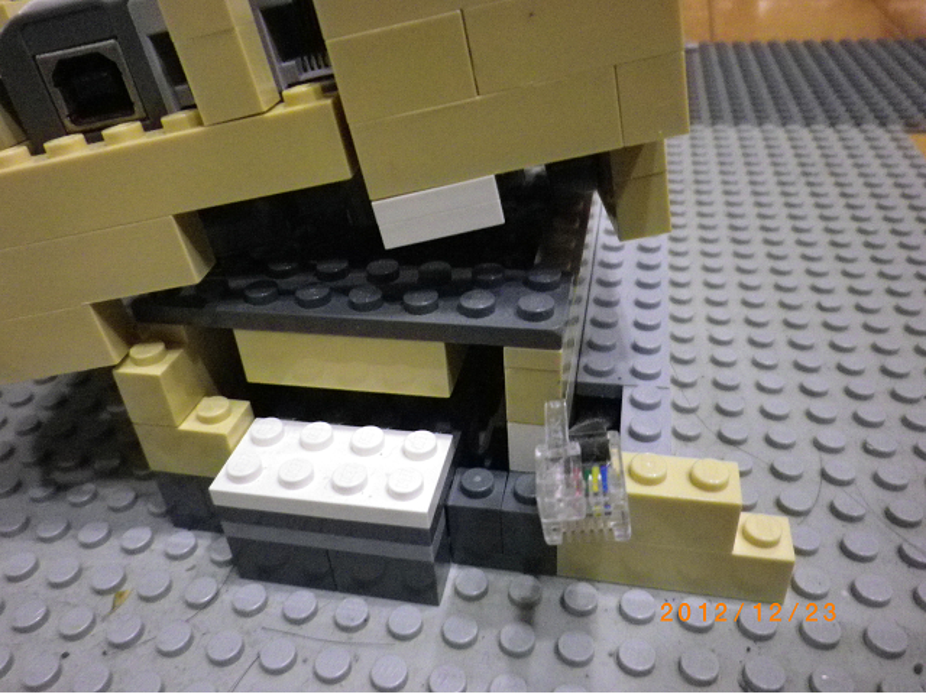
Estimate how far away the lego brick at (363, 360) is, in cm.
11.5
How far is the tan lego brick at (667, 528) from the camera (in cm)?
10.6
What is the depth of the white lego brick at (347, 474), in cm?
11.0
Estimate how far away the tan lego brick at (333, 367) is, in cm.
11.5
